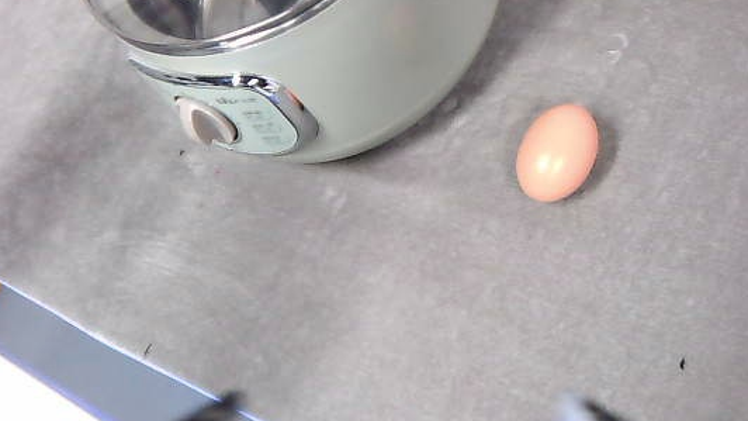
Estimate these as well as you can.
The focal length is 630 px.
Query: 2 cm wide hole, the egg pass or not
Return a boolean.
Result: False
